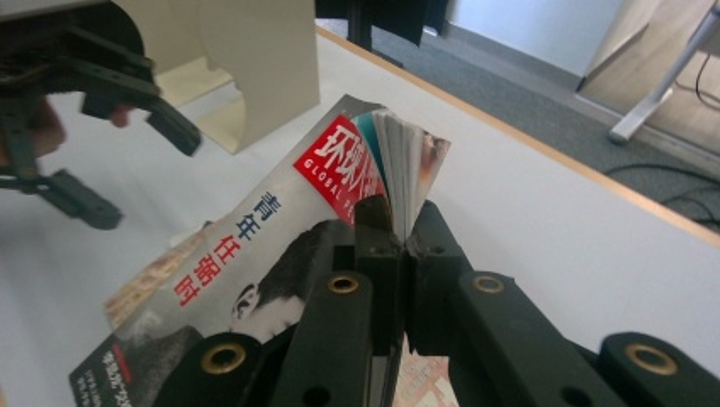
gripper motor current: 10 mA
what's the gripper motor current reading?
10 mA

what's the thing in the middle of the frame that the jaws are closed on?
a magazine

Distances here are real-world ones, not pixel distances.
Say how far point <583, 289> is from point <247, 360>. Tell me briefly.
About 33.2 cm, straight-line.

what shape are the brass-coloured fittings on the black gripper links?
They're round, like small rings.

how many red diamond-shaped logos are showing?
one

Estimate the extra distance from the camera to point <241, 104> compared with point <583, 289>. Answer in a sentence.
I'd say 16.0 cm.

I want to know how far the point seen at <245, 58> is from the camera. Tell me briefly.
About 35.1 cm from the camera.

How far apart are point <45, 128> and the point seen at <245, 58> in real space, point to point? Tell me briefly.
Around 18.0 cm.

